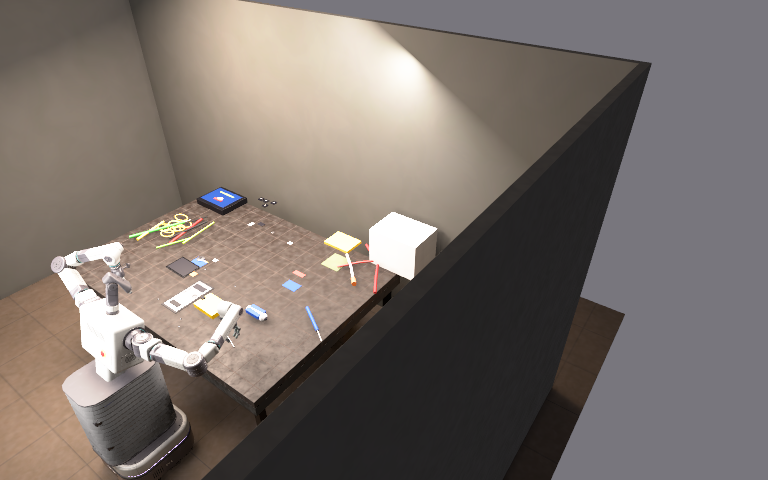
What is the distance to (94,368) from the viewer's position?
9.342 feet

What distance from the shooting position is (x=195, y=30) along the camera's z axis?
4203mm

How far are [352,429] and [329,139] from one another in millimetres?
3184

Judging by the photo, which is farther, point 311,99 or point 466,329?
point 311,99

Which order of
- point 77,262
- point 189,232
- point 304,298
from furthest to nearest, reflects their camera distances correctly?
point 189,232 → point 304,298 → point 77,262

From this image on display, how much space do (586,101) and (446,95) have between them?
2.772 ft

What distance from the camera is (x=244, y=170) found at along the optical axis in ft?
15.557

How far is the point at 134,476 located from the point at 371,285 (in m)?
1.878

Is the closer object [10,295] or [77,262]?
[77,262]

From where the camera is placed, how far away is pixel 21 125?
4194mm

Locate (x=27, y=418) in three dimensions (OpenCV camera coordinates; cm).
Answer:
(-252.7, 126.5, 350.6)

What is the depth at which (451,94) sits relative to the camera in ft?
10.044

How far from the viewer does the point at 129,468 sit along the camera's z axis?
294.2 centimetres

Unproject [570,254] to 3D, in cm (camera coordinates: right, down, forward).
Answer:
(88.0, 6.8, 233.3)

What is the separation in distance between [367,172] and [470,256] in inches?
107.56

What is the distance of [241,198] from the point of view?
4.428m

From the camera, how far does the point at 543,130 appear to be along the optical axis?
9.267ft

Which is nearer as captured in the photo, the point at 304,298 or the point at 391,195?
the point at 304,298

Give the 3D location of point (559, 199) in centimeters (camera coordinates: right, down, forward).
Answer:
(61.1, -14.1, 172.3)

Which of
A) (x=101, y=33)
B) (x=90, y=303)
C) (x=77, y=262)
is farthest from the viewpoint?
(x=101, y=33)

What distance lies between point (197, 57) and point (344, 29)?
174.8 centimetres

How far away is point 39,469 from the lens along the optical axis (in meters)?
3.196

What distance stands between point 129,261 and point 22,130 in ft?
5.428
